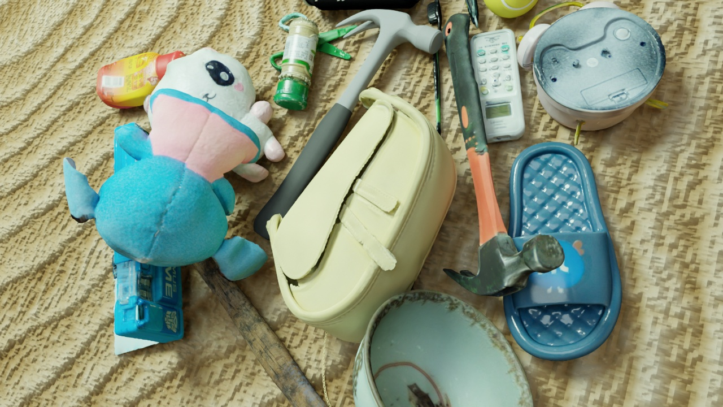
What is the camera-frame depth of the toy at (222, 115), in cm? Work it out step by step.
Edge pixels: (145, 109), (272, 109)
Physical size across the view ≈ 15.6 cm
Apparent size = 272 - 145 = 127 px
Focal length ≈ 520 px
Depth = focal length · physical size / apparent size = 520 · 15.6 / 127 = 63.9 cm
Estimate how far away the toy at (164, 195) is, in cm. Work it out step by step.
Edge pixels: (62, 164), (255, 164)
Physical size across the view ≈ 20.1 cm
Apparent size = 255 - 62 = 193 px
Depth = focal length · physical size / apparent size = 520 · 20.1 / 193 = 54.2 cm
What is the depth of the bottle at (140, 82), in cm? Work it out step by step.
Edge pixels: (97, 79), (185, 55)
Physical size across the view ≈ 12.7 cm
Apparent size = √((185 - 97)² + (79 - 55)²) = 91 px
Depth = focal length · physical size / apparent size = 520 · 12.7 / 91 = 72.6 cm
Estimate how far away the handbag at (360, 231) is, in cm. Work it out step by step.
Edge pixels: (432, 125), (294, 314)
Physical size across the view ≈ 23.2 cm
Apparent size = √((432 - 294)² + (314 - 125)²) = 234 px
Depth = focal length · physical size / apparent size = 520 · 23.2 / 234 = 51.6 cm
